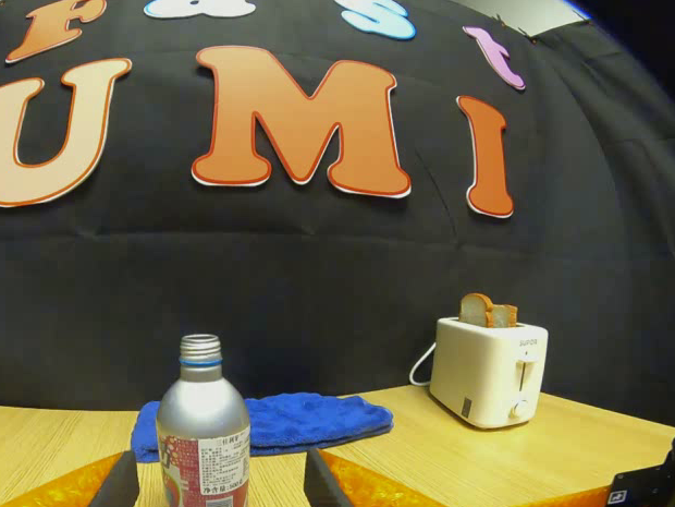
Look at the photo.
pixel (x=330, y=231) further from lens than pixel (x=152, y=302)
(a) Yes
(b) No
(a) Yes

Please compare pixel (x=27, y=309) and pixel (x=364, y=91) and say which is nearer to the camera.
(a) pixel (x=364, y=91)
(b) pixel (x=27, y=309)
(b) pixel (x=27, y=309)

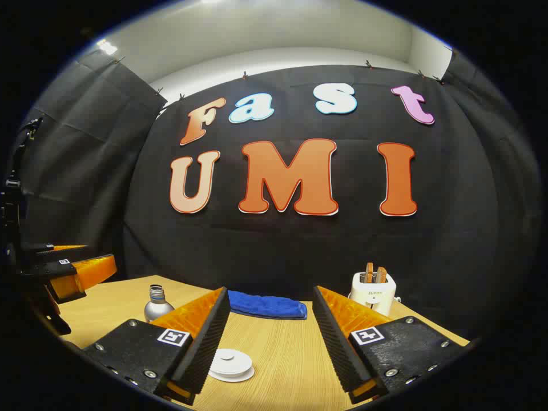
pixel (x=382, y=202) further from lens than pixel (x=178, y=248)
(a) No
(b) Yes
(a) No

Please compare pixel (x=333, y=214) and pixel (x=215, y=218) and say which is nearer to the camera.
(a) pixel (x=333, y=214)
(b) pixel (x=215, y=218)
(a) pixel (x=333, y=214)

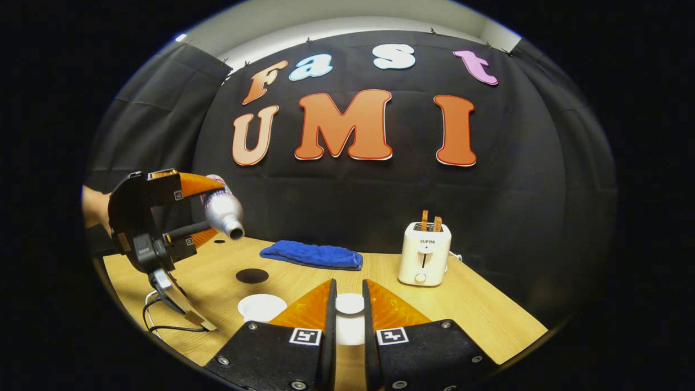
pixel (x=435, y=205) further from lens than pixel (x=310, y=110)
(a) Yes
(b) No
(b) No

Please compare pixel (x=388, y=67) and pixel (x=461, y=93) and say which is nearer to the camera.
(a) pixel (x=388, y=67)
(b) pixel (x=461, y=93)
(b) pixel (x=461, y=93)

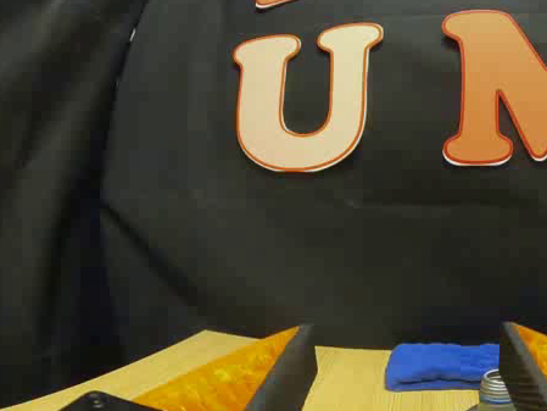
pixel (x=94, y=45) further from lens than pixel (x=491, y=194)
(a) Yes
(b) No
(a) Yes

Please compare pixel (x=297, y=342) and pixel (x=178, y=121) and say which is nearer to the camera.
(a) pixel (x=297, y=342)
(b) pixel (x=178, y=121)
(a) pixel (x=297, y=342)

